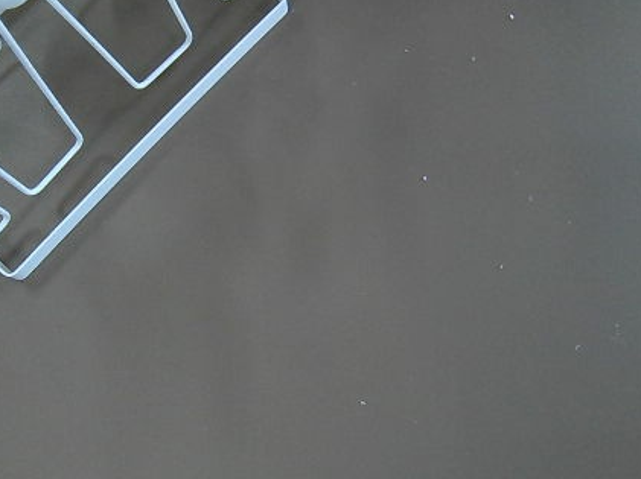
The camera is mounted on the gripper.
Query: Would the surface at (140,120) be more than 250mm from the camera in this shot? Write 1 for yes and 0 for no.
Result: 1
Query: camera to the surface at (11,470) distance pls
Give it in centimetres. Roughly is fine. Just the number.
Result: 38
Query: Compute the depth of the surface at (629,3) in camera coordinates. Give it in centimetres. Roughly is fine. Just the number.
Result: 43
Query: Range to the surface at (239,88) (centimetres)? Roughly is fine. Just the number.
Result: 42
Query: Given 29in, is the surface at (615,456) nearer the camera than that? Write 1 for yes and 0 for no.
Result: 1
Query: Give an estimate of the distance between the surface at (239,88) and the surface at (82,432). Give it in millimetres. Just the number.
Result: 215
